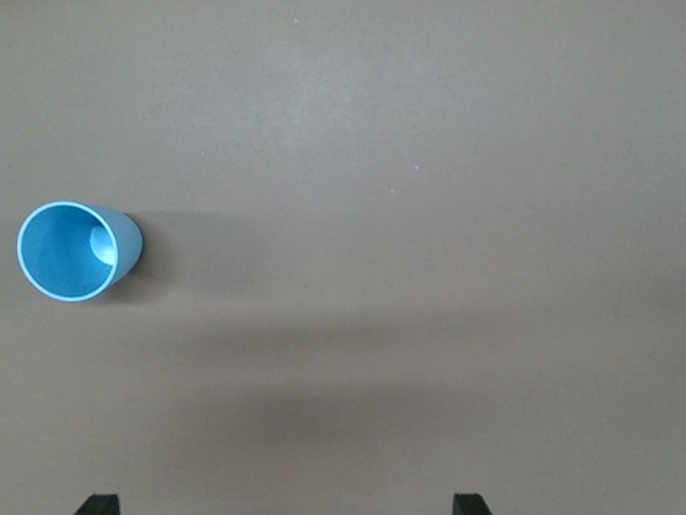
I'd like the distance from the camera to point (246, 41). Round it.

52 centimeters.

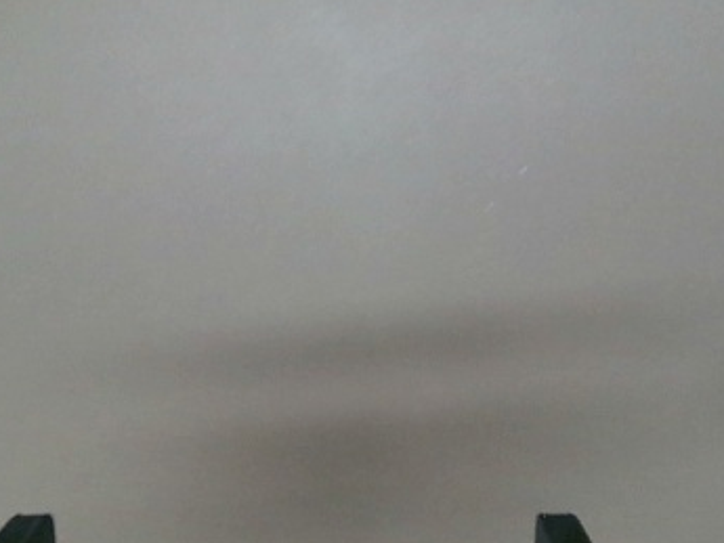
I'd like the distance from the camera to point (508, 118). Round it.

52 centimeters.

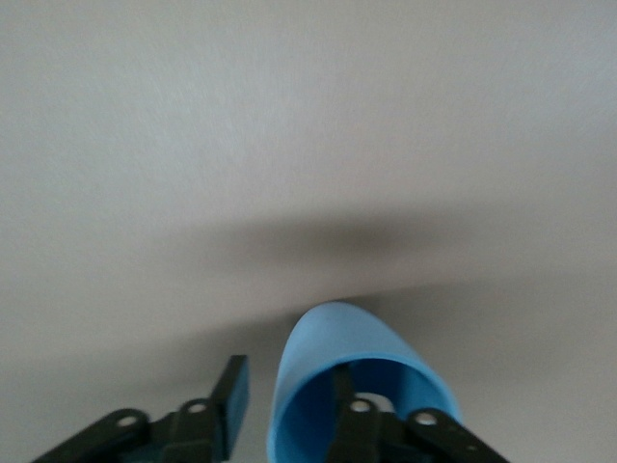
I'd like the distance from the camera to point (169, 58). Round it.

22 centimeters.

